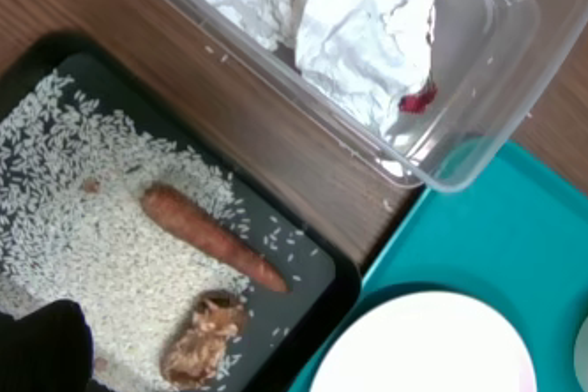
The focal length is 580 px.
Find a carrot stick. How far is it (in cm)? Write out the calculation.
Pixel: (173, 211)
Edges: (146, 190), (274, 290)
Apparent span = sqrt((274 - 146)^2 + (290 - 190)^2) = 162 px
Real span ≈ 11.4 cm
Distance = focal length * real span / apparent span = 580 * 11.4 / 162 = 40.8 cm
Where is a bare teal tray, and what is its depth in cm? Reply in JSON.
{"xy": [511, 242], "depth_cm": 47.3}
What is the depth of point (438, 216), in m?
0.46
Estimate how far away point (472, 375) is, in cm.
45.9
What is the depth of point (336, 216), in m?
0.44
